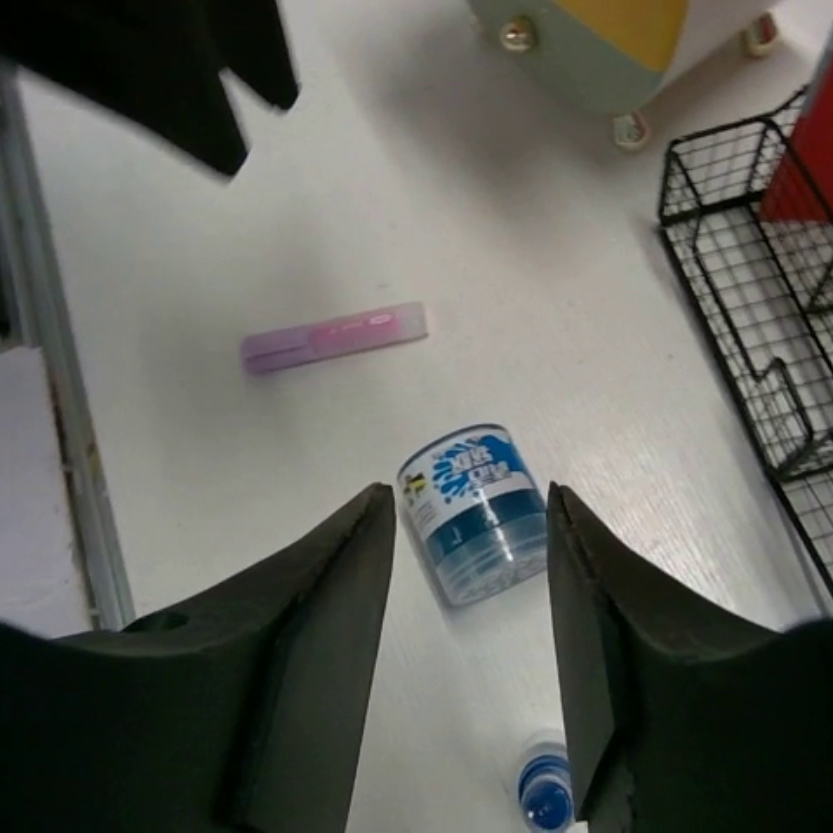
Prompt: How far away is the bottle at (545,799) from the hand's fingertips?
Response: roughly 130 mm

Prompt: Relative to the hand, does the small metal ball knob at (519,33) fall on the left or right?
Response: Right for the small metal ball knob at (519,33).

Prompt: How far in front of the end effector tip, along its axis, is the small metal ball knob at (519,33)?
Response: Approx. 385 mm.

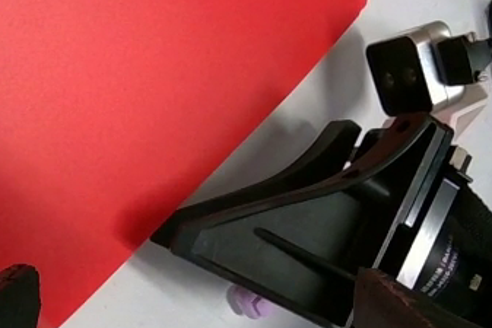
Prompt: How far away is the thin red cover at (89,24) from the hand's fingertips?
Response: roughly 118 mm

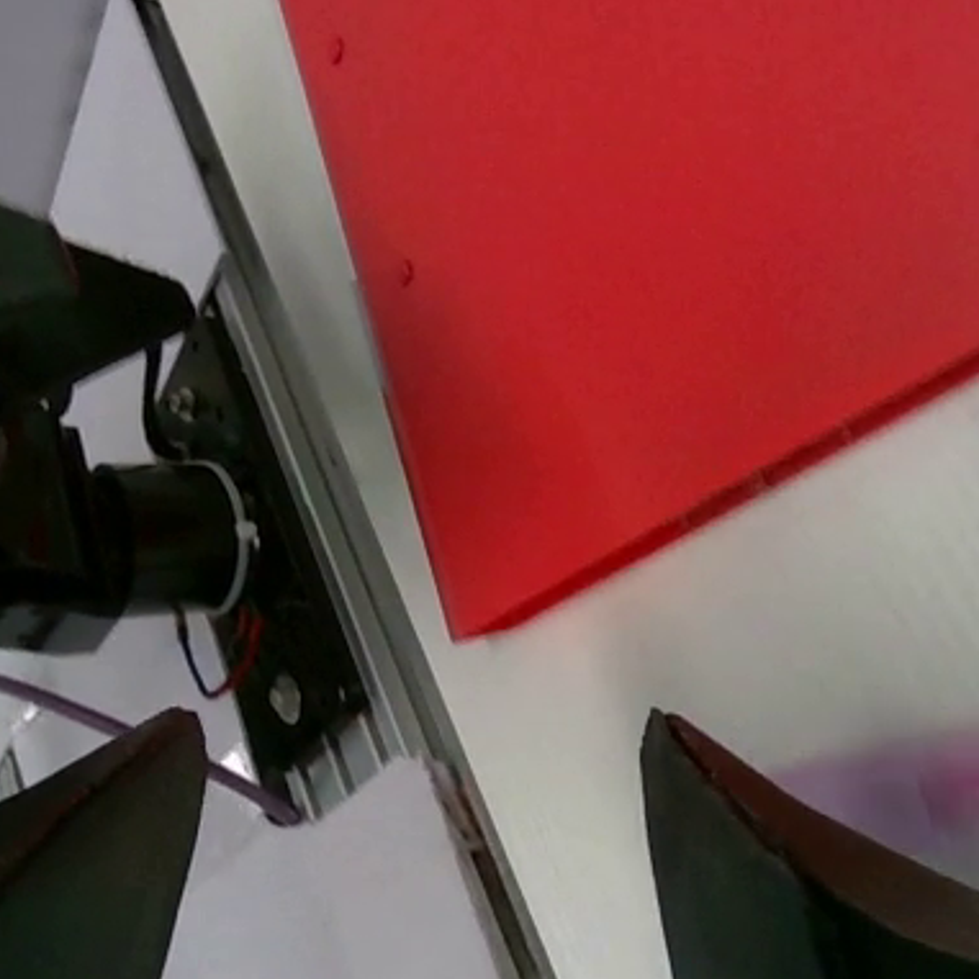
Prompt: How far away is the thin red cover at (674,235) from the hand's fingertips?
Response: roughly 150 mm

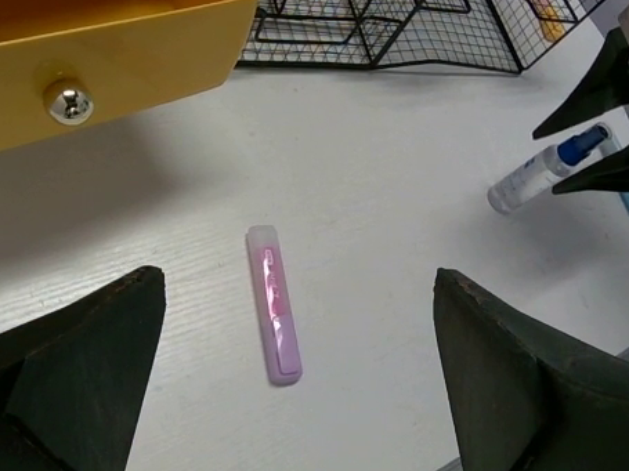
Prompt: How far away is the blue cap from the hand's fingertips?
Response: roughly 389 mm

